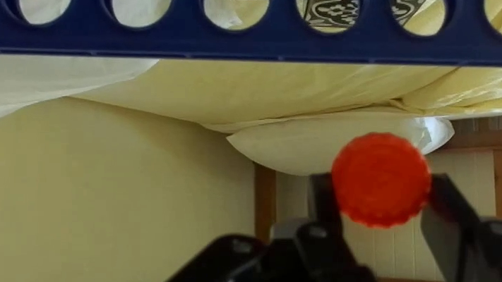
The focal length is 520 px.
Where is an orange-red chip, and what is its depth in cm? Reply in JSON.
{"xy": [379, 168], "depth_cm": 16.0}
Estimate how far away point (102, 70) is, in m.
0.559
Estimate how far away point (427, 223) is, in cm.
16.2
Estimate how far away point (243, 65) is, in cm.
110.1
